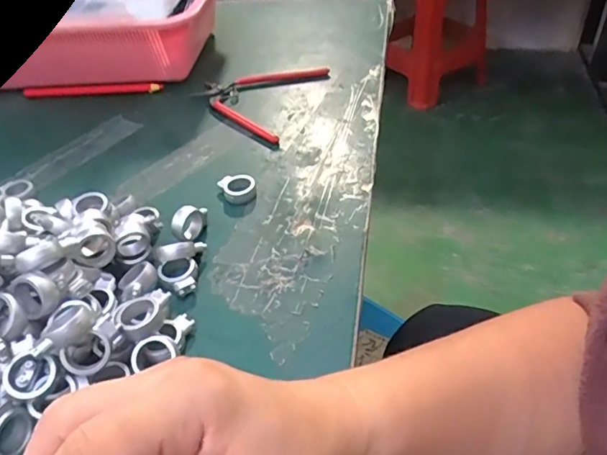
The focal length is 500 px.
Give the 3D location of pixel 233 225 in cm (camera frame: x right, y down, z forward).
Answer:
(-5.3, -0.1, 37.9)

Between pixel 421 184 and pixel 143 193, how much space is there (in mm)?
1187

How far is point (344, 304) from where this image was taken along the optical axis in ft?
1.04

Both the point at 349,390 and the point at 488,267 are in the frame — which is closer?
the point at 349,390

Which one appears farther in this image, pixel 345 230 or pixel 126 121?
pixel 126 121

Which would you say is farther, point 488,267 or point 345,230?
point 488,267

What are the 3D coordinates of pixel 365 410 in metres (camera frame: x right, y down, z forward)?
(0.026, 0.076, 0.210)

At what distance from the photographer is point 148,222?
35.7 centimetres

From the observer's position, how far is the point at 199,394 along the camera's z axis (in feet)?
0.54

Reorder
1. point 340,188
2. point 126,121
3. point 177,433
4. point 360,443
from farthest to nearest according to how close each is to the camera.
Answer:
point 126,121
point 340,188
point 360,443
point 177,433

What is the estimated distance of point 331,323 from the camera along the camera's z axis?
307mm

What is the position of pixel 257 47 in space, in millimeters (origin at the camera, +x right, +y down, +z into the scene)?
(-56, -220, 616)

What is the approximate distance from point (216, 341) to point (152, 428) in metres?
0.14

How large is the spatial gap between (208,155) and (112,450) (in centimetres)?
32.8

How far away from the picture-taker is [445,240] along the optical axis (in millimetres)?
1337

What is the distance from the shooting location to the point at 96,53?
0.52m

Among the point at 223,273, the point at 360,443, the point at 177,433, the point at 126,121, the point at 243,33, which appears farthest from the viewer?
the point at 243,33

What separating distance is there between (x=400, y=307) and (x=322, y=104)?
0.82 metres

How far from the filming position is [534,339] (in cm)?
27.3

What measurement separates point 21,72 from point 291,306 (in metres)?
0.43

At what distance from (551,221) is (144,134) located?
1.23 meters

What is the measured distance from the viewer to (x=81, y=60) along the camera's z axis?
20.77 inches

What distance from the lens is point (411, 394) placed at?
0.23 meters
